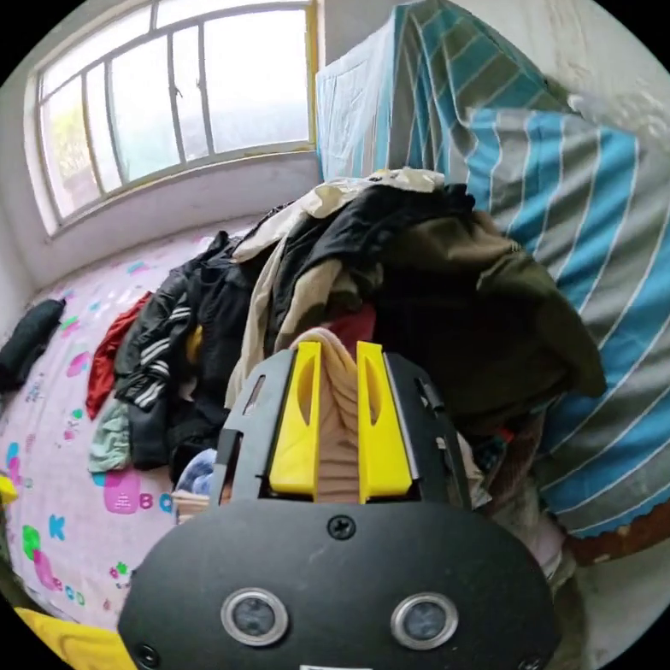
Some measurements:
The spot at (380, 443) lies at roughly 6.9 cm from the camera.
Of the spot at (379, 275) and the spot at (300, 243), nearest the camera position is the spot at (379, 275).
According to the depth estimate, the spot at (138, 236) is 138.0 cm from the camera.
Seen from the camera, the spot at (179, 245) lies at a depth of 130.7 cm.
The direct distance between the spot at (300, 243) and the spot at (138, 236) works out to 189.0 cm.
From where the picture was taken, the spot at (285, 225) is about 43.4 cm away.
